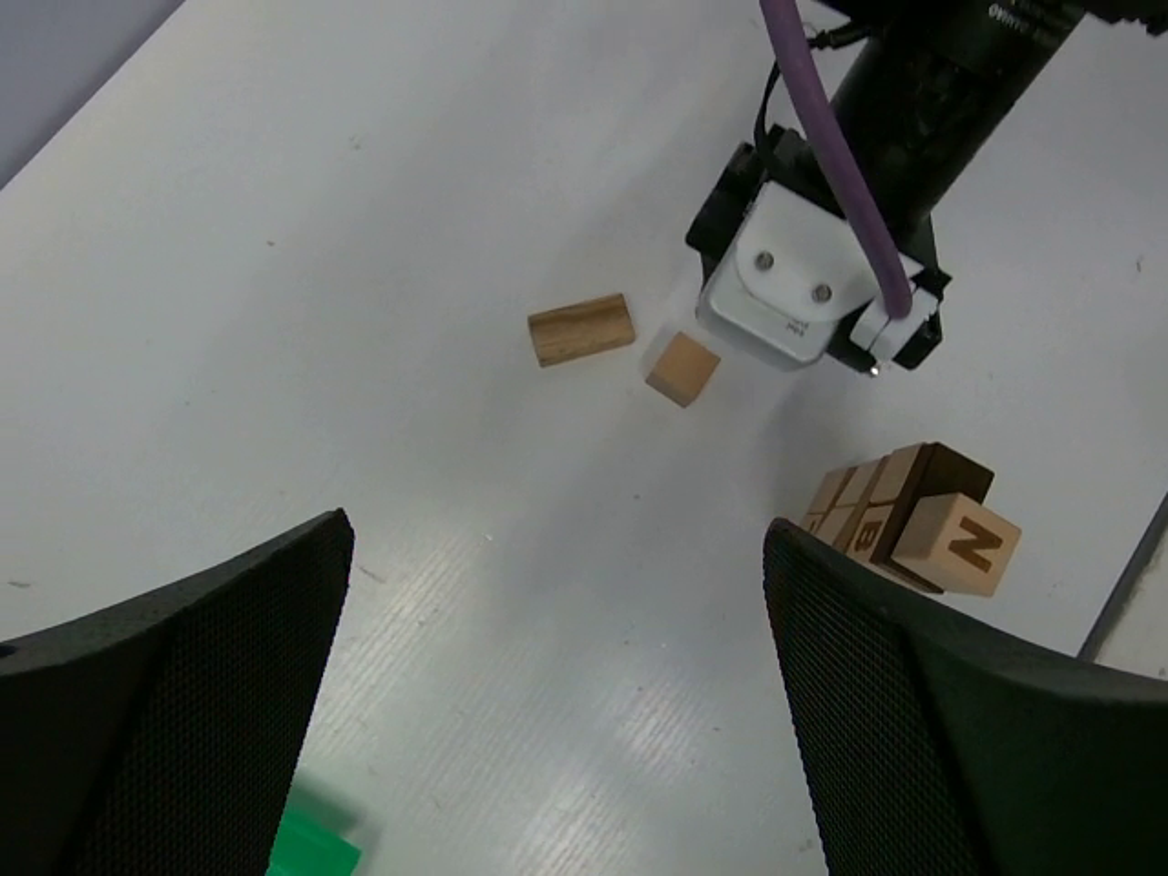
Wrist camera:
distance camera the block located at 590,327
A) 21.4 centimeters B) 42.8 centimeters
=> B
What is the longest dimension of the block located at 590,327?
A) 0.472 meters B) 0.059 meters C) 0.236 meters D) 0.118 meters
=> B
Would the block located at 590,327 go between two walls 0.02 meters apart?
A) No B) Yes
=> A
